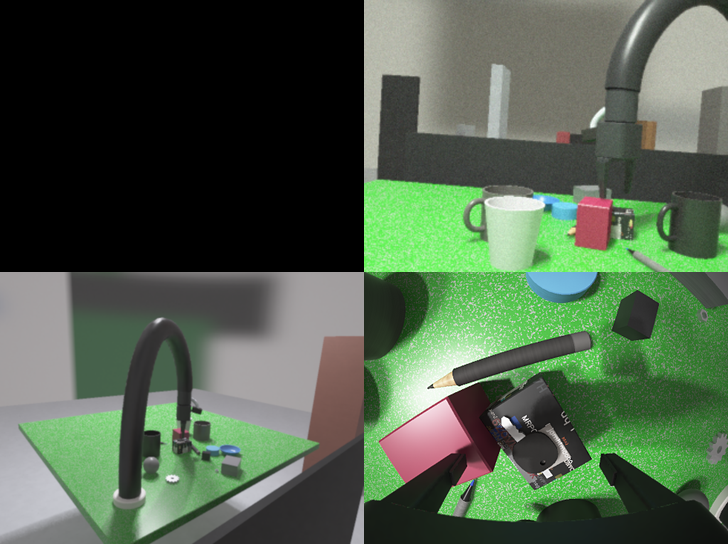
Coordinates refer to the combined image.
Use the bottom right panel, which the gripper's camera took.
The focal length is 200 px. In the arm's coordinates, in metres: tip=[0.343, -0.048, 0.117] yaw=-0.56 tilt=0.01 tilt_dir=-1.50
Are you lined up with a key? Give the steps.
Key: at (531, 448)
Going straight down, the gripper lands at: (533, 444)
Error right in the picture ≈ -0.001 m
Error up in the picture ≈ -0.003 m
Picture right, in the arm's axes = (cos(yaw), sin(yaw)) = (cos(-0.56), sin(-0.56)) = (0.847, -0.531)
Picture up, in the arm's axes = (-sin(yaw), cos(yaw)) = (0.531, 0.847)
Move = error right × picture right + error up × picture up = -0.001 × (0.847, -0.531) + (-0.003) × (0.531, 0.847) = (-0.002, -0.002) m
New position = tip + move = (0.343, -0.048) + (-0.002, -0.002) = (0.341, -0.050) m
Distance to move = √((-0.002)² + (-0.002)²) = 0.003 m
Lined up (within 0.02 m)? 0.003 < 0.02, so yes
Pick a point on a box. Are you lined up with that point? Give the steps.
Box: at (536, 417)
Going straight down, the gripper lands at: (533, 444)
Error right in the picture ≈ 0.002 m
Error up in the picture ≈ 0.017 m
Picture right, in the arm's axes = (cos(yaw), sin(yaw)) = (cos(-0.56), sin(-0.56)) = (0.847, -0.531)
Picture up, in the arm's axes = (-sin(yaw), cos(yaw)) = (0.531, 0.847)
Move = error right × picture right + error up × picture up = 0.002 × (0.847, -0.531) + 0.017 × (0.531, 0.847) = (0.011, 0.013) m
New position = tip + move = (0.343, -0.048) + (0.011, 0.013) = (0.354, -0.035) m
Distance to move = √(0.011² + 0.013²) = 0.017 m
Lined up (within 0.02 m)? 0.017 < 0.02, so yes
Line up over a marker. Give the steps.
Marker: at (515, 359)
Going straight down, the gripper lands at: (533, 444)
Error right in the picture ≈ -0.012 m
Error up in the picture ≈ 0.054 m
Picture right, in the arm's axes = (cos(yaw), sin(yaw)) = (cos(-0.56), sin(-0.56)) = (0.847, -0.531)
Picture up, in the arm's axes = (-sin(yaw), cos(yaw)) = (0.531, 0.847)
Move = error right × picture right + error up × picture up = -0.012 × (0.847, -0.531) + 0.054 × (0.531, 0.847) = (0.019, 0.052) m
New position = tip + move = (0.343, -0.048) + (0.019, 0.052) = (0.362, 0.004) m
Distance to move = √(0.019² + 0.052²) = 0.055 m
Lined up before the move (within 0.02 m)? 0.055 ≥ 0.02, so no
